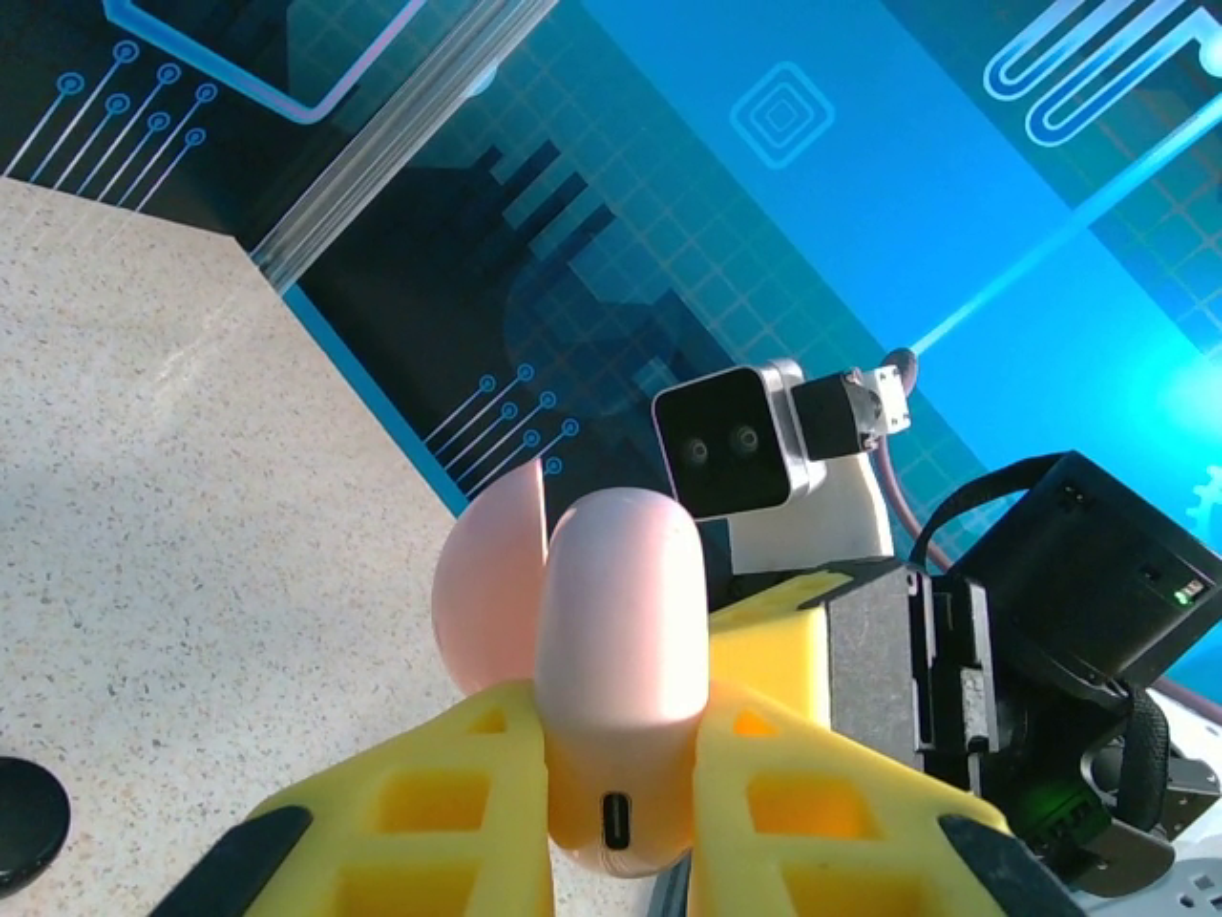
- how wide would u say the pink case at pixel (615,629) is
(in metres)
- 0.019 metres.
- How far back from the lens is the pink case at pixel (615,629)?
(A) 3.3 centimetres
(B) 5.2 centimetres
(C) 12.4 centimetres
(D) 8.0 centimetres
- (D) 8.0 centimetres
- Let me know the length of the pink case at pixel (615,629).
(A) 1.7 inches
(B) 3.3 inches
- (A) 1.7 inches
